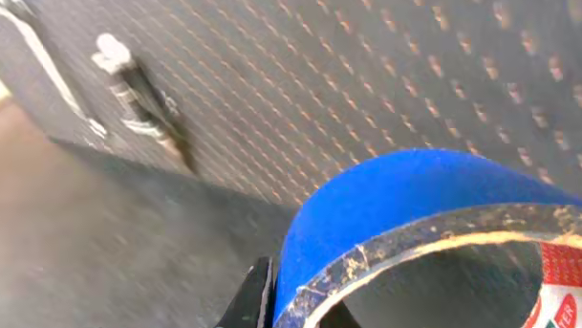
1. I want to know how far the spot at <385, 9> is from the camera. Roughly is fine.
0.17 meters
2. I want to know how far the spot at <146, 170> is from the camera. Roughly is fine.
0.42 meters
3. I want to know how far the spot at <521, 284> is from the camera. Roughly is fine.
0.22 meters
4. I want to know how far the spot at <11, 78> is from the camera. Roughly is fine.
0.49 meters
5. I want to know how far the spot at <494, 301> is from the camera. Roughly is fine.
0.22 meters
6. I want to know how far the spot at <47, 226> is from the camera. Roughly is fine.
0.40 meters
